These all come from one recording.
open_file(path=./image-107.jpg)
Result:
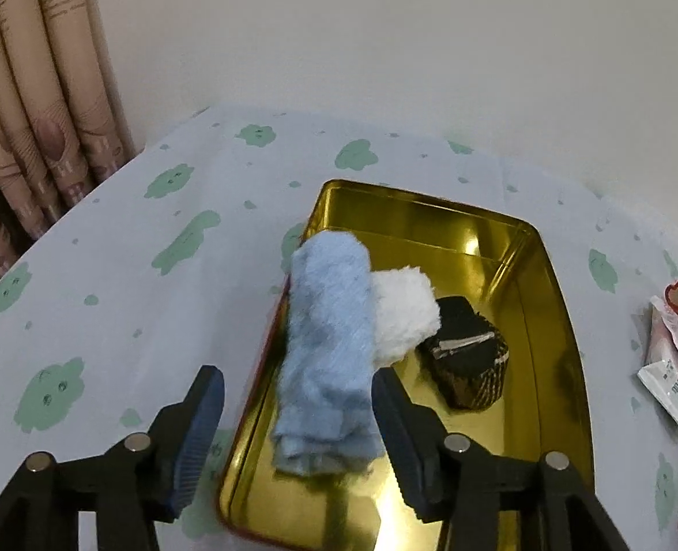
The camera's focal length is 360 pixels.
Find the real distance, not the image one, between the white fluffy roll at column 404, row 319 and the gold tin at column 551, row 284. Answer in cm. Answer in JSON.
{"value_cm": 12.1}
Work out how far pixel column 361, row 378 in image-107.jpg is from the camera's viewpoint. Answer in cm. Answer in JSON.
{"value_cm": 14.3}
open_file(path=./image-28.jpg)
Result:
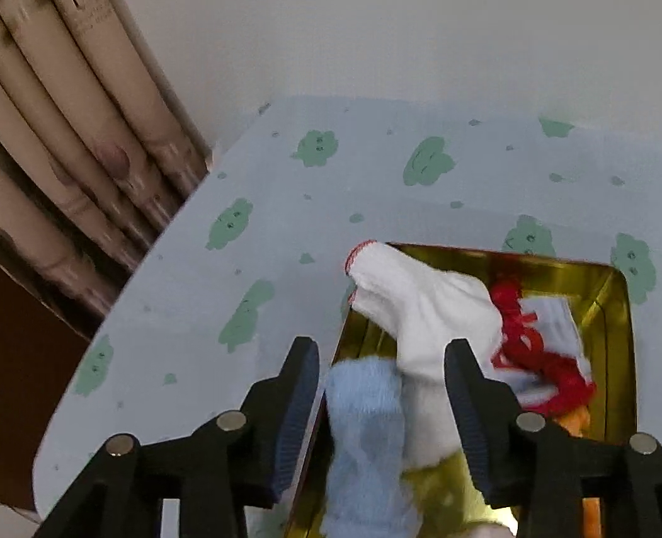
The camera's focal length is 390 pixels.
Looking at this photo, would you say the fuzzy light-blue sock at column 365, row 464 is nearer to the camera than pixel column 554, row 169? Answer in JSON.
{"value": true}
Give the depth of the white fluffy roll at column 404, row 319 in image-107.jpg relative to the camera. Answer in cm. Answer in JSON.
{"value_cm": 18.0}
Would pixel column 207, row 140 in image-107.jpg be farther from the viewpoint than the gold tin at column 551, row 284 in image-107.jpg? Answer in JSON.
{"value": true}
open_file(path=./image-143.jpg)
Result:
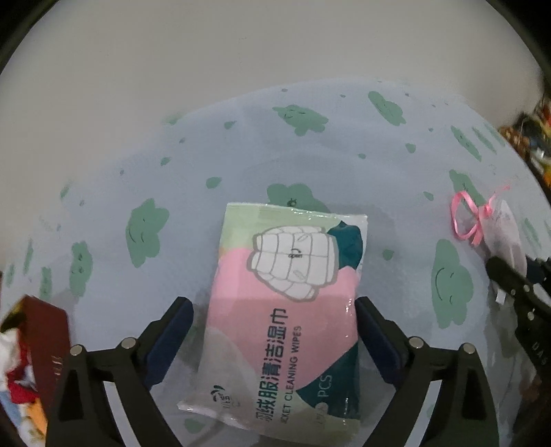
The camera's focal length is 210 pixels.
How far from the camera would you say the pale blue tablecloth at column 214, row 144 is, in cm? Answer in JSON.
{"value_cm": 18.2}
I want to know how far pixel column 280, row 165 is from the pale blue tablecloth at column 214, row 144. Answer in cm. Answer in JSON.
{"value_cm": 7.1}
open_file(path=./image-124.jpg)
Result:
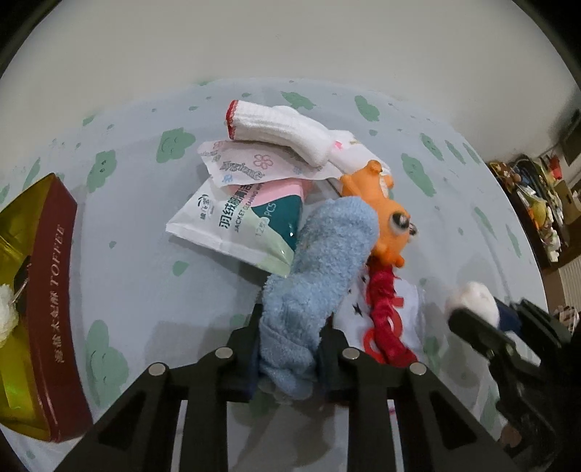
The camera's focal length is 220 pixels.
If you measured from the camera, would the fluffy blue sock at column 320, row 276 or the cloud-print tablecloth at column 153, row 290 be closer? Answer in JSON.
{"value": "fluffy blue sock"}
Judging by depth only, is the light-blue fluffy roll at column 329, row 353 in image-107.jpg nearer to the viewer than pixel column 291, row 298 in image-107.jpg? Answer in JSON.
{"value": true}
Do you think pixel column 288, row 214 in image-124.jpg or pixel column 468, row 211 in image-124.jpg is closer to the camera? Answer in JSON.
{"value": "pixel column 288, row 214 in image-124.jpg"}
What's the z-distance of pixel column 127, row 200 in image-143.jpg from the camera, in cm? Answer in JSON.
{"value_cm": 16.4}
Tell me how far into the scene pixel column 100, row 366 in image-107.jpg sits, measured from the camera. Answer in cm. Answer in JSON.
{"value_cm": 18.1}
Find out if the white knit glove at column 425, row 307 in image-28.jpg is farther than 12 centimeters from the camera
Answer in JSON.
{"value": true}
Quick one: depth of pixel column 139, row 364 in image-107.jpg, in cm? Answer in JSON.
{"value_cm": 18.8}
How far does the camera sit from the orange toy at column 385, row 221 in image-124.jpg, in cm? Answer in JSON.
{"value_cm": 14.0}
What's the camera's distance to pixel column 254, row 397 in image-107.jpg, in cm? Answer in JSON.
{"value_cm": 14.1}
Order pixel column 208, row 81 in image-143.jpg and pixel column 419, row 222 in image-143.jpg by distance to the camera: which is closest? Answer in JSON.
{"value": "pixel column 419, row 222 in image-143.jpg"}
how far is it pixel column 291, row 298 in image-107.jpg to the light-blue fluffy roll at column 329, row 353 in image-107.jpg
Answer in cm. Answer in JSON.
{"value_cm": 4.2}
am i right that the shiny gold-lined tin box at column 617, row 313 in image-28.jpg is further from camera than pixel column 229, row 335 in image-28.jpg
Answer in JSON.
{"value": false}
